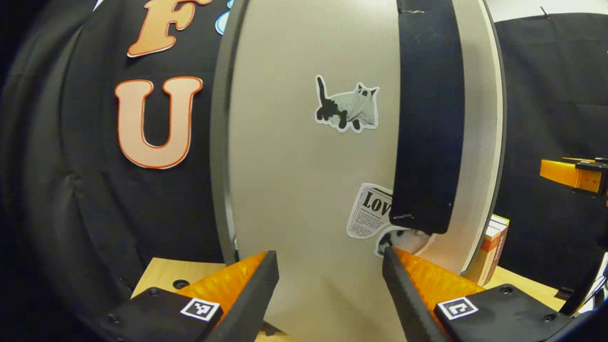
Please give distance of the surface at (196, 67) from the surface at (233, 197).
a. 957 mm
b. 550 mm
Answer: b
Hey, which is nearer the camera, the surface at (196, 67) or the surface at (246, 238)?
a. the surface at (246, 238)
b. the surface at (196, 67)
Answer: a
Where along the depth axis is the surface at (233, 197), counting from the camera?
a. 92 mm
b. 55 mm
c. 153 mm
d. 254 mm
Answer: d
